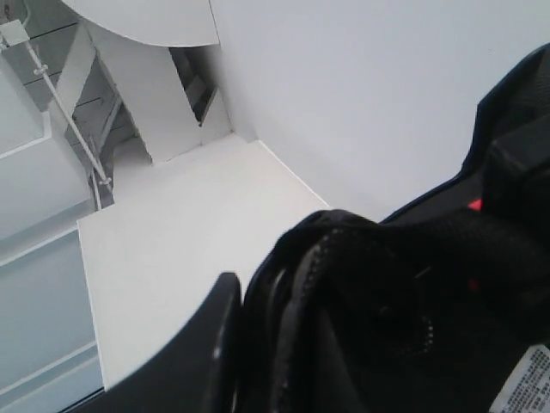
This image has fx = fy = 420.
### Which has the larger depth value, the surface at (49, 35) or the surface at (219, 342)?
surface at (49, 35)

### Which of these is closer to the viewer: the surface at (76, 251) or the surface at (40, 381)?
surface at (76, 251)

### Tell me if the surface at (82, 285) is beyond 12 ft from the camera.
nope

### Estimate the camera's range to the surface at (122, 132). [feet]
6.2

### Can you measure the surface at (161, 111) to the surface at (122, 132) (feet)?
1.0

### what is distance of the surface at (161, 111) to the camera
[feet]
5.5

